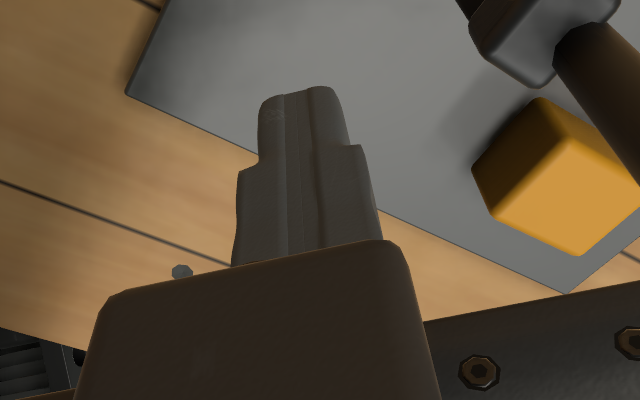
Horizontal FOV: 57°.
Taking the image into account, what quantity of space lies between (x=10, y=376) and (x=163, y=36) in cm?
55.8

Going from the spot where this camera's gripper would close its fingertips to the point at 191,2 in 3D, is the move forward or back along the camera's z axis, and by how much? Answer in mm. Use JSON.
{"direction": "forward", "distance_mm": 72}

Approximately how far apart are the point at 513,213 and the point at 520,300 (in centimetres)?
13.0

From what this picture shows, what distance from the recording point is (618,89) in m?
0.114

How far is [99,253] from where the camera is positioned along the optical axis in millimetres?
322

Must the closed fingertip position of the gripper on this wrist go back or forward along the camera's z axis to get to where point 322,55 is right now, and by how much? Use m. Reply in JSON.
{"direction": "forward", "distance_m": 0.090}

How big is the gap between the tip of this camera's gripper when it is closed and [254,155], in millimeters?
133

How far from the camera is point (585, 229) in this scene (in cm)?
27.1

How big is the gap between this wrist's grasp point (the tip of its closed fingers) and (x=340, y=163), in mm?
40

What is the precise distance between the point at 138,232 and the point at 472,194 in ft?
0.584

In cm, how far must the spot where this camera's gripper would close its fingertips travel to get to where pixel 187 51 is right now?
10.9

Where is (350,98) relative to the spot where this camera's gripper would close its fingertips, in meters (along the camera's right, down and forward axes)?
(0.017, -0.028, 0.104)

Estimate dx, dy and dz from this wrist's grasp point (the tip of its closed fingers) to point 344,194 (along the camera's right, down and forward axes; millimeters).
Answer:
(8, 16, -45)

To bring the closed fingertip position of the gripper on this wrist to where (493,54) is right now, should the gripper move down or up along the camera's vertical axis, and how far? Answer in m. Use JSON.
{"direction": "up", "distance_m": 0.018}

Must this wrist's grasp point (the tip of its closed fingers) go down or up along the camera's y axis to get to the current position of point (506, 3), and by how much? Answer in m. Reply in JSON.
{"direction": "up", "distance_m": 0.030}

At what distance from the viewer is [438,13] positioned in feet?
0.782

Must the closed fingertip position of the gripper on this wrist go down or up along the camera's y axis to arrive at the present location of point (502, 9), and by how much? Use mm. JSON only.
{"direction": "up", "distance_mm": 29}

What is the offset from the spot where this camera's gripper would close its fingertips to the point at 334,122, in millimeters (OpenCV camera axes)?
(7, 0, -24)

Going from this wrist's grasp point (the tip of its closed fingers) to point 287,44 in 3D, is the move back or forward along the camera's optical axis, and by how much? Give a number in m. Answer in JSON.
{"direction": "forward", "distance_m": 0.086}

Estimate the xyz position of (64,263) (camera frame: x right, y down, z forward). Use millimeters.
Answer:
(-142, 35, 325)
